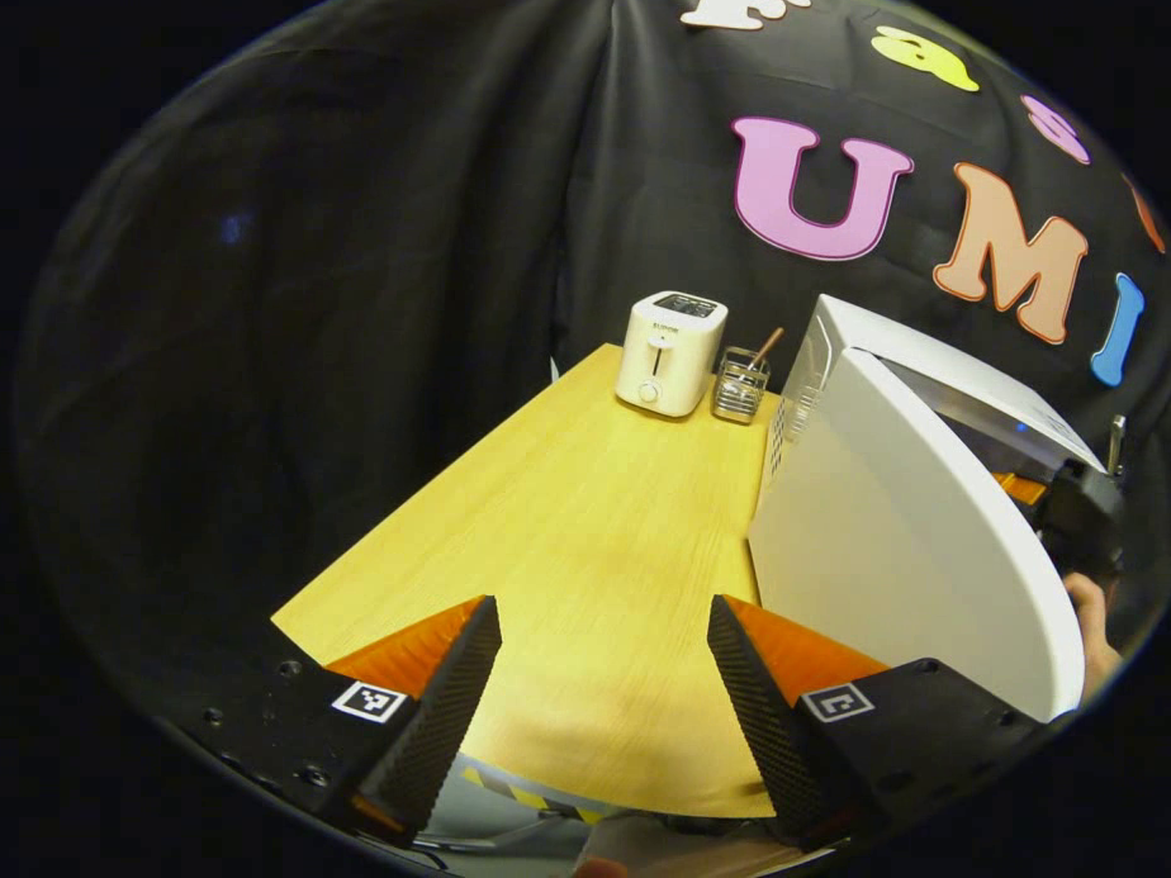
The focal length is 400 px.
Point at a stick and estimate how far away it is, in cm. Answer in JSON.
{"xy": [767, 346], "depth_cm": 62.0}
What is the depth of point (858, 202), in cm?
48.9
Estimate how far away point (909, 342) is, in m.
0.337
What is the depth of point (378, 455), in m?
0.517
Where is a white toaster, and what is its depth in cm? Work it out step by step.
Location: (668, 351)
Opposite edges: (623, 342), (712, 365)
Apparent size = sqrt((712 - 623)**2 + (365 - 342)**2) = 92 px
True size ~ 12.8 cm
Depth = focal length * true size / apparent size = 400 * 12.8 / 92 = 55.7 cm
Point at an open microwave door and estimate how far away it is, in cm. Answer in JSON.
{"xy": [911, 560], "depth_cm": 15.4}
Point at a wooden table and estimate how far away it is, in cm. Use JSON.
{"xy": [581, 535], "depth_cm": 37.5}
